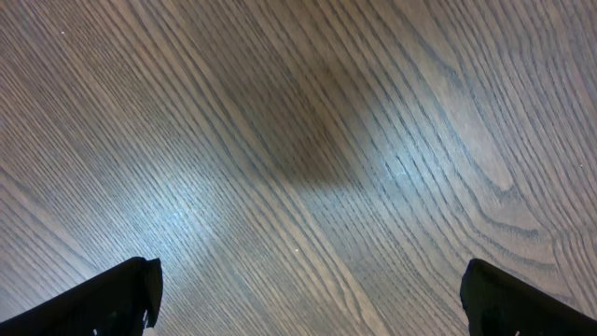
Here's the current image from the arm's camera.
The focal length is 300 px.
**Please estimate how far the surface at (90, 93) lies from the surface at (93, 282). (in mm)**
169 millimetres

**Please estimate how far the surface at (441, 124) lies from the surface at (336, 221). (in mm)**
93 millimetres

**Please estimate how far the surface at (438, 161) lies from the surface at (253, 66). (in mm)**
133 millimetres

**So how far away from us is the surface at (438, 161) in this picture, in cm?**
19.6 centimetres

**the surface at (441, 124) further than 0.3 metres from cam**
no

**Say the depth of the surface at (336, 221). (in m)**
0.211 metres

